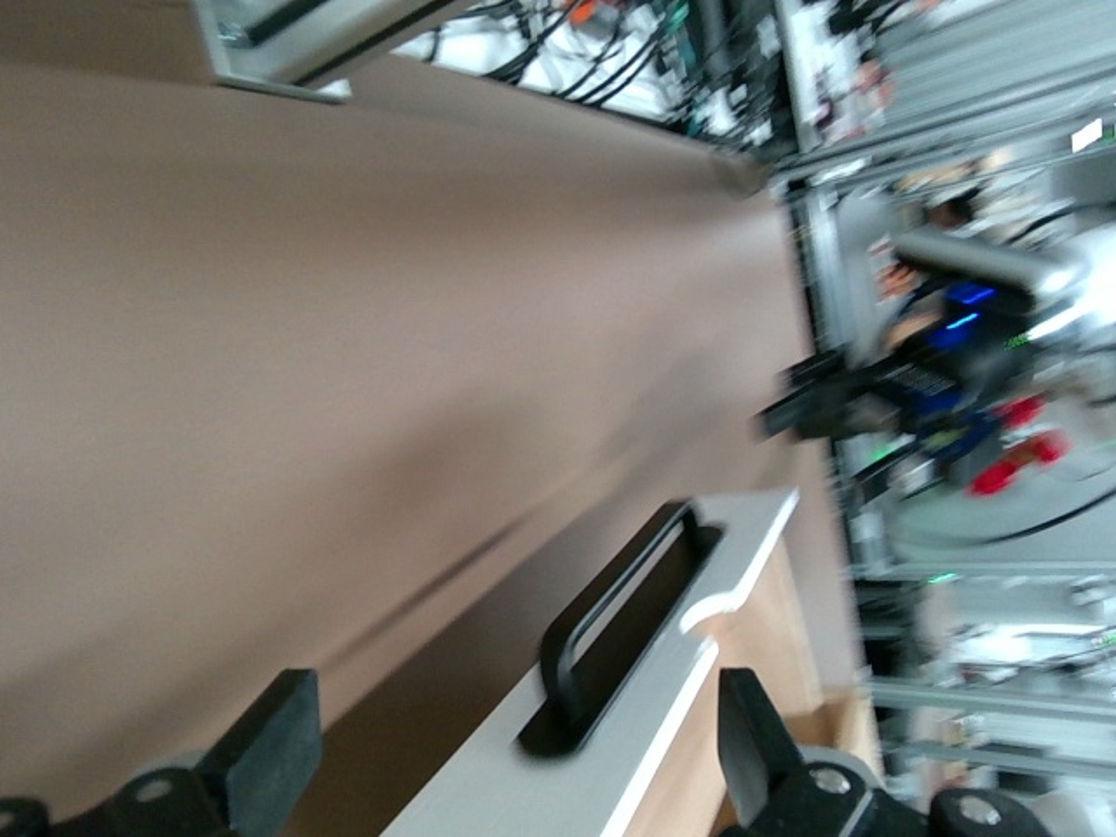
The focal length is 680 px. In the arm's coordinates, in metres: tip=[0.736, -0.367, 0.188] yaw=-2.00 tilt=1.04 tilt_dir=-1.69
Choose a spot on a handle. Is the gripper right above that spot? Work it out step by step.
Handle: pixel (583, 687)
Going straight down, the gripper lands at: (119, 638)
Offset right in the image ~ 0.087 m
Offset up in the image ~ -0.020 m
Image right, in the arm's axes = (cos(yaw), sin(yaw)) = (cos(-2.00), sin(-2.00)) = (-0.416, -0.909)
Image up, in the arm's axes = (-sin(yaw), cos(yaw)) = (0.909, -0.416)
Move = offset right * image right + offset up * image up = 0.087 * (-0.416, -0.909) + (-0.020) * (0.909, -0.416) = (-0.054, -0.071) m
Goal = tip + move = (0.736, -0.367) + (-0.054, -0.071) = (0.682, -0.438) m
Distance to move = sqrt((-0.054)**2 + (-0.071)**2) = 0.089 m
Lined up (within 0.02 m)? 0.089 >= 0.02, so no
